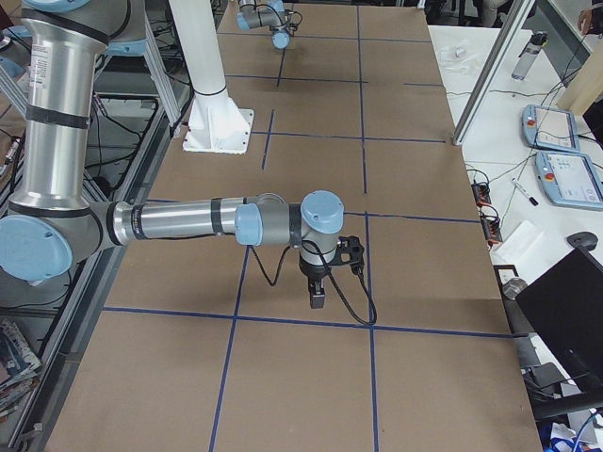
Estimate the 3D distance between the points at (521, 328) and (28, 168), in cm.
126.7
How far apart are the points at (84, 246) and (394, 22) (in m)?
2.10
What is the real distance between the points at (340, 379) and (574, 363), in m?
0.59
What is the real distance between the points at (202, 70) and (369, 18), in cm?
133.9
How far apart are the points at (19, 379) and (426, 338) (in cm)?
170.1
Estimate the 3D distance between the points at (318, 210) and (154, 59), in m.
0.98
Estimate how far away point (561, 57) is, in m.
3.42
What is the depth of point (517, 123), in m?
1.68
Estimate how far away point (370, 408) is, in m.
0.89
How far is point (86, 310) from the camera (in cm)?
189.5
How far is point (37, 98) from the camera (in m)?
0.54
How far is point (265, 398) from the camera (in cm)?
90.0
